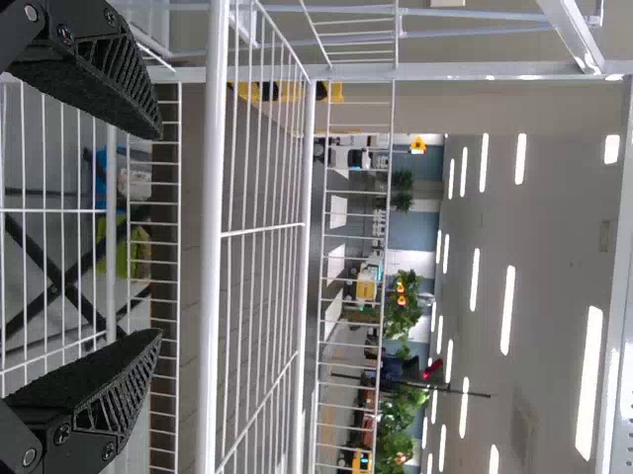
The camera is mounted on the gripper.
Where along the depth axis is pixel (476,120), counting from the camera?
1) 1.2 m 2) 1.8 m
2
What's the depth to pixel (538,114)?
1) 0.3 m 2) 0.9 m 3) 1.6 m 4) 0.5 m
3
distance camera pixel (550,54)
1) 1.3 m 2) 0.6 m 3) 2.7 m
1
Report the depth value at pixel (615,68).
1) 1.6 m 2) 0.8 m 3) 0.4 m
3
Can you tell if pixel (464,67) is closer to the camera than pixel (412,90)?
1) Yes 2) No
1
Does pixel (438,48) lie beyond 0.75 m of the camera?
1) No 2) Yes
2
